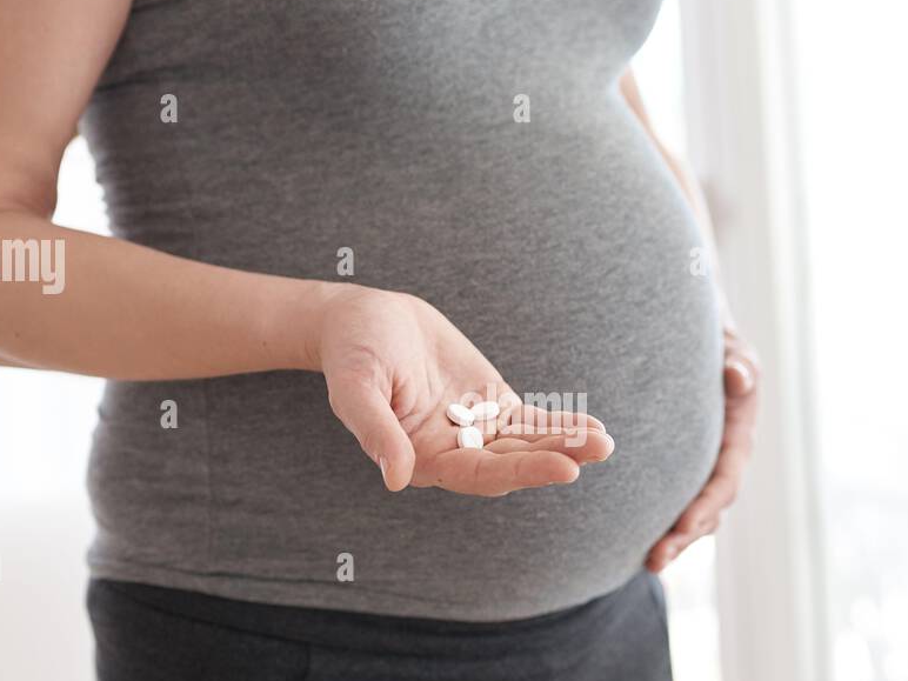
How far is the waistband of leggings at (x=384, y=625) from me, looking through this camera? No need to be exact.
112 centimetres.
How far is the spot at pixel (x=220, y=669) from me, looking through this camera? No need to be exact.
111 centimetres.
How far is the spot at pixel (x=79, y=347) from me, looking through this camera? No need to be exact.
108 centimetres.
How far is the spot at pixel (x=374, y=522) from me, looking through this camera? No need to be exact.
111 centimetres.
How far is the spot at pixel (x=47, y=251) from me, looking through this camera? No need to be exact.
106 centimetres.
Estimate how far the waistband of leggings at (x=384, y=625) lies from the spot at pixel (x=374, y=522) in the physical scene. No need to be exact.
Somewhere around 6 centimetres.
